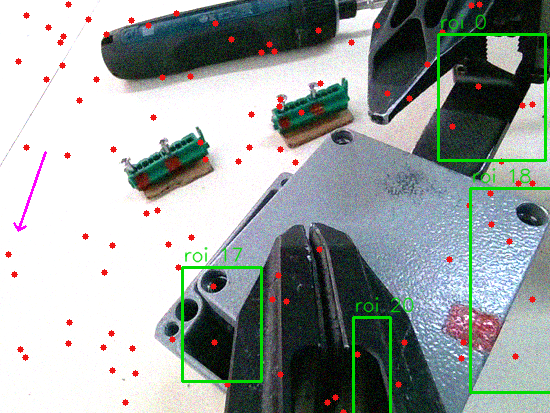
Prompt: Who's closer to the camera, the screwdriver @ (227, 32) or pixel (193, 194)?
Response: pixel (193, 194)

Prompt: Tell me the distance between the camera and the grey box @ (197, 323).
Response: about 114 mm

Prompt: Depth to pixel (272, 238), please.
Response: about 110 mm

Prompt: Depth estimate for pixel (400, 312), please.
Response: about 70 mm

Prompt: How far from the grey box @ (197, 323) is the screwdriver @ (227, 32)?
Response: about 208 mm

